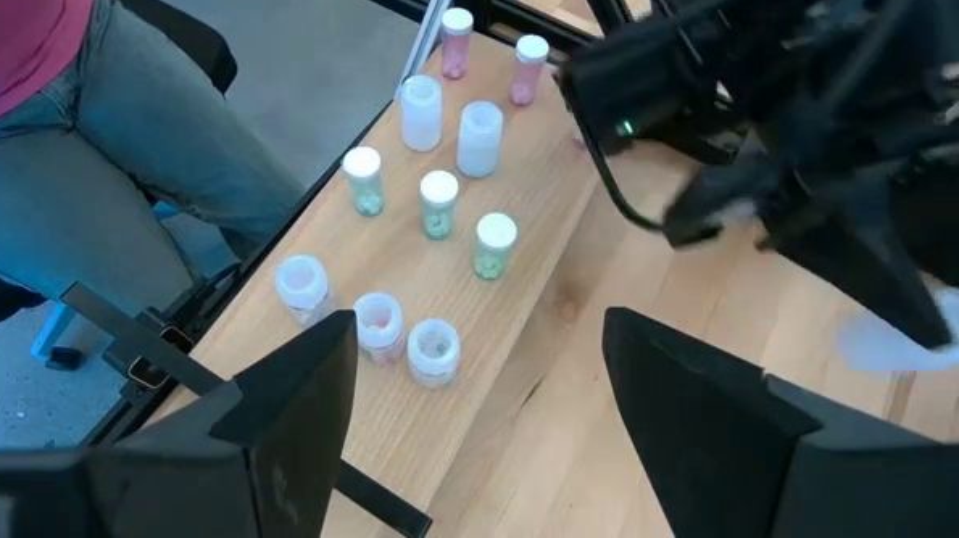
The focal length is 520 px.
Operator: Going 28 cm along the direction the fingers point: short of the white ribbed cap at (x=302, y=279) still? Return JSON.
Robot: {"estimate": false}
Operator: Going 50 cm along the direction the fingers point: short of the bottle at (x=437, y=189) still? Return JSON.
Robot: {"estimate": false}
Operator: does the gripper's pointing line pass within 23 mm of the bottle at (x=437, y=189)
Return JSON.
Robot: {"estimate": false}
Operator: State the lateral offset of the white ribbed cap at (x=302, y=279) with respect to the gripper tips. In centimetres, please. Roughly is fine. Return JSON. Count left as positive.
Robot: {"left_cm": 11}
